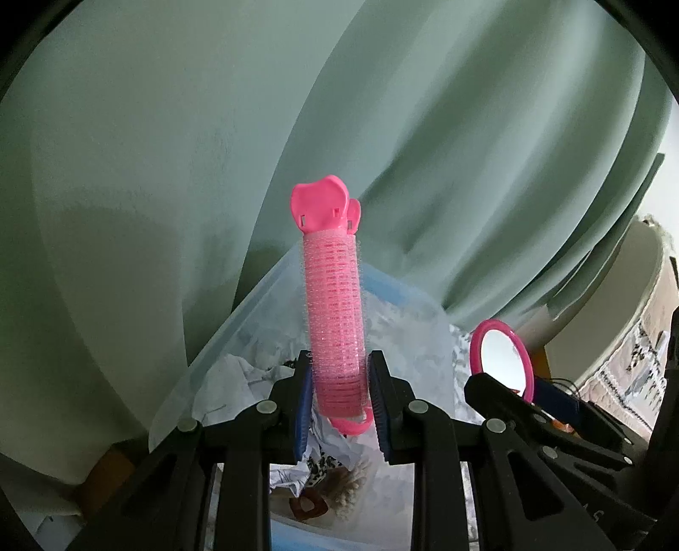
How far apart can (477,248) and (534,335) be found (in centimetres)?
30.8

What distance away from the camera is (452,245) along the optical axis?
0.442 meters

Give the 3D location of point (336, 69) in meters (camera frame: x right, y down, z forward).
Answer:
(-0.002, -0.280, 0.241)

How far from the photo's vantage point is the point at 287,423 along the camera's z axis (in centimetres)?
7.4

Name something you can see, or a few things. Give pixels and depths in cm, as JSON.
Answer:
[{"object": "brown clip", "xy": [306, 506], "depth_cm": 19.7}, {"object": "pink hair roller clip", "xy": [335, 313], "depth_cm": 11.2}]

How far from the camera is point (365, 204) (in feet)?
1.472

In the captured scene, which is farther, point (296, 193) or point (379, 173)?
point (379, 173)

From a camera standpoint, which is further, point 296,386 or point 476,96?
point 476,96

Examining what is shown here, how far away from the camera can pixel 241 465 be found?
0.053m

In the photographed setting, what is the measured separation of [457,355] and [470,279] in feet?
0.559

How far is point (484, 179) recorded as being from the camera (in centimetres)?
34.7

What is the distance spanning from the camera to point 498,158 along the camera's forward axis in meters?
0.319

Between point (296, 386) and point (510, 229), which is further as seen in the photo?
point (510, 229)

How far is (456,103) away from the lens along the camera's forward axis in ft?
0.925

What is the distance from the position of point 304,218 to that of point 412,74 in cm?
33.1

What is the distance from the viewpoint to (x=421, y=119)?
0.326 m

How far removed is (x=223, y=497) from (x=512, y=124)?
482 millimetres

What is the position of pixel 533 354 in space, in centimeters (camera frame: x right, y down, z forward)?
(51.0, 16.5, 52.5)
